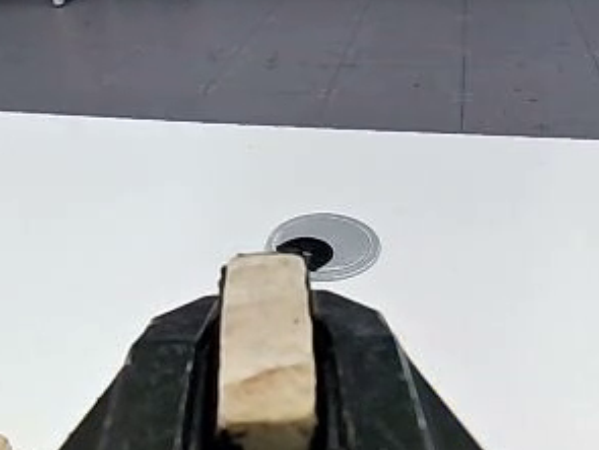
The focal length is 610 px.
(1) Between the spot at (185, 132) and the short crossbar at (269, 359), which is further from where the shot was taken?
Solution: the spot at (185, 132)
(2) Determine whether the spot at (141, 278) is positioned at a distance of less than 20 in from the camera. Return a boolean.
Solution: true
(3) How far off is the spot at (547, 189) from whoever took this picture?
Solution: 12.8 in
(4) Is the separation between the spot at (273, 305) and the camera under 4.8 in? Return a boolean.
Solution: true
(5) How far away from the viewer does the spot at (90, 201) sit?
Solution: 13.6 in
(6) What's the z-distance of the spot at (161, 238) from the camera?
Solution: 12.3 in
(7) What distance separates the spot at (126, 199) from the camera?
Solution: 13.6 in
